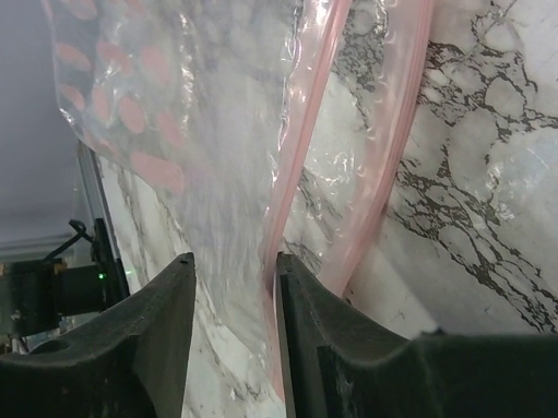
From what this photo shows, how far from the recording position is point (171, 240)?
355mm

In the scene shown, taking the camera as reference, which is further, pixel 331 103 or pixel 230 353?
pixel 230 353

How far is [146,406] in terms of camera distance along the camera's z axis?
0.080 m

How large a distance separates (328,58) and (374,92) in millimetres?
30

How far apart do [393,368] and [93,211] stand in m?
0.687

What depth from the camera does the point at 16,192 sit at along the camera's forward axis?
0.742 meters

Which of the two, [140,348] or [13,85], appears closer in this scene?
[140,348]

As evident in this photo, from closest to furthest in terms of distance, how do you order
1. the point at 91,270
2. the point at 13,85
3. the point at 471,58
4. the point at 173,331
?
the point at 173,331 < the point at 471,58 < the point at 91,270 < the point at 13,85

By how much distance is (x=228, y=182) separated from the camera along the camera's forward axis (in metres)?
0.258

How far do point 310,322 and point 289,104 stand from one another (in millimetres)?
138

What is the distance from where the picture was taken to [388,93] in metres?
0.152

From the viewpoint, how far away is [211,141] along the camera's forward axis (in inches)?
10.72

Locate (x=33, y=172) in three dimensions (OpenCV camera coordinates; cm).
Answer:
(-43.2, -6.3, 72.4)

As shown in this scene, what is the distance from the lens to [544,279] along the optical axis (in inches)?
4.48

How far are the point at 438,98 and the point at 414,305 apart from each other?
0.069 meters

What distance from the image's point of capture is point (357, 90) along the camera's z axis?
0.164 meters

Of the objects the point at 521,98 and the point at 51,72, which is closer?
the point at 521,98

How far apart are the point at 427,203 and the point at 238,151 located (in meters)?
0.130

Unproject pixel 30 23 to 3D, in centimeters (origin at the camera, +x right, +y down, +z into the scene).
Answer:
(-33.2, -24.8, 54.6)

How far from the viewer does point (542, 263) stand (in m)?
0.114

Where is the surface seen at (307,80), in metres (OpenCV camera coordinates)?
(0.012, -0.057, 0.190)

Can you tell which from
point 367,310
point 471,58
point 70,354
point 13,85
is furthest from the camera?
point 13,85

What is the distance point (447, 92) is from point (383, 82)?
26 millimetres
